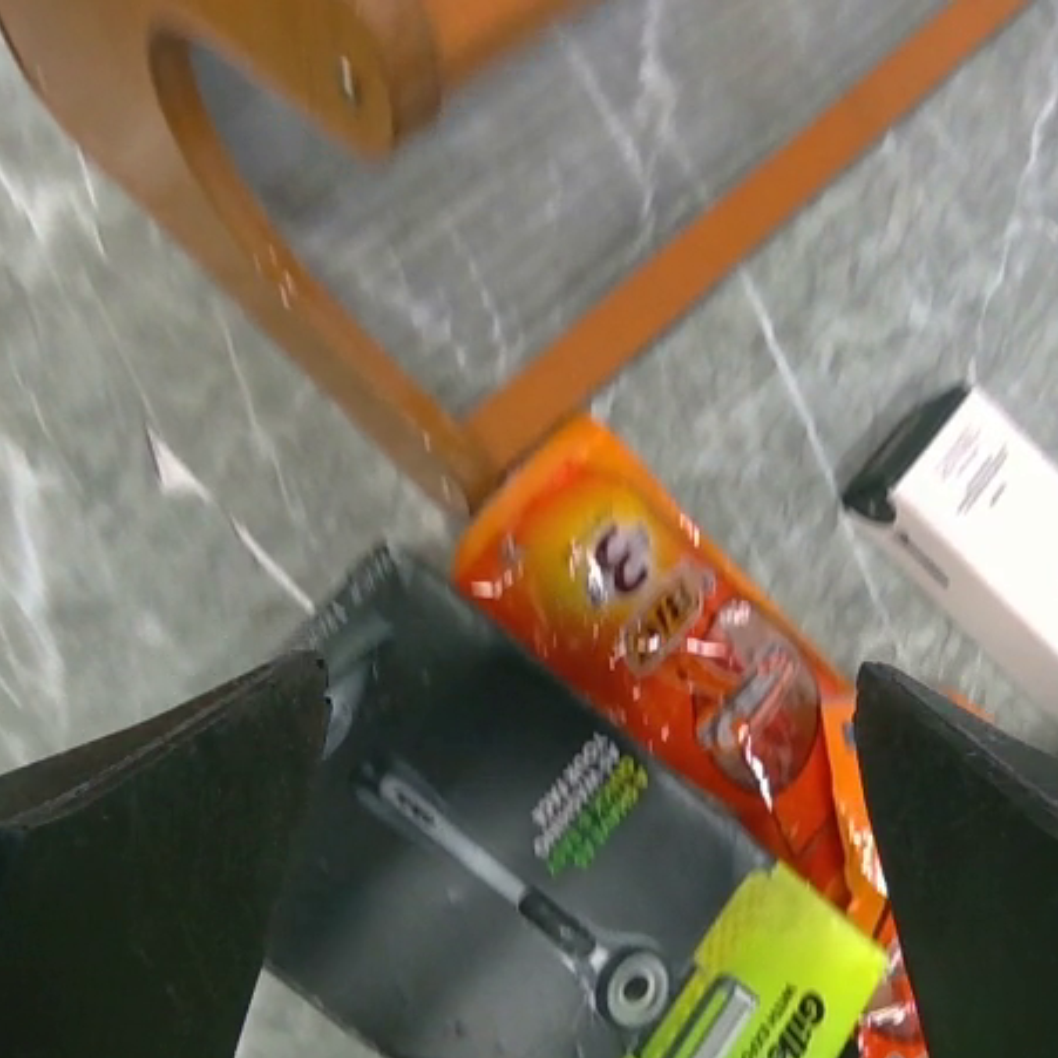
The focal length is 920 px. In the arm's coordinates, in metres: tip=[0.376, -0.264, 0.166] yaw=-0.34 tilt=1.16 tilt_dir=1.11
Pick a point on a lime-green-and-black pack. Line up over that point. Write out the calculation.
Lime-green-and-black pack: pixel (512, 869)
Spot straight below the gripper: (505, 728)
Offset right in the image ≈ 0.004 m
Offset up in the image ≈ -0.035 m
Image right, in the arm's axes = (cos(yaw), sin(yaw)) = (cos(-0.34), sin(-0.34)) = (0.943, -0.333)
Image up, in the arm's axes = (-sin(yaw), cos(yaw)) = (0.333, 0.943)
Move = offset right * image right + offset up * image up = 0.004 * (0.943, -0.333) + (-0.035) * (0.333, 0.943) = (-0.008, -0.034) m
Goal = tip + move = (0.376, -0.264) + (-0.008, -0.034) = (0.368, -0.298) m
Distance to move = sqrt((-0.008)^2 + (-0.034)^2) = 0.035 m
Lined up before moving (within 0.02 m)? 0.035 >= 0.02, so no
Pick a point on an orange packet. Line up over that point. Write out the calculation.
Orange packet: pixel (676, 622)
Spot straight below the gripper: (505, 728)
Offset right in the image ≈ 0.056 m
Offset up in the image ≈ 0.037 m
Image right, in the arm's axes = (cos(yaw), sin(yaw)) = (cos(-0.34), sin(-0.34)) = (0.943, -0.333)
Image up, in the arm's axes = (-sin(yaw), cos(yaw)) = (0.333, 0.943)
Move = offset right * image right + offset up * image up = 0.056 * (0.943, -0.333) + 0.037 * (0.333, 0.943) = (0.065, 0.016) m
Goal = tip + move = (0.376, -0.264) + (0.065, 0.016) = (0.441, -0.248) m
Distance to move = sqrt(0.065^2 + 0.016^2) = 0.067 m
Lined up before moving (within 0.02 m)? 0.067 >= 0.02, so no
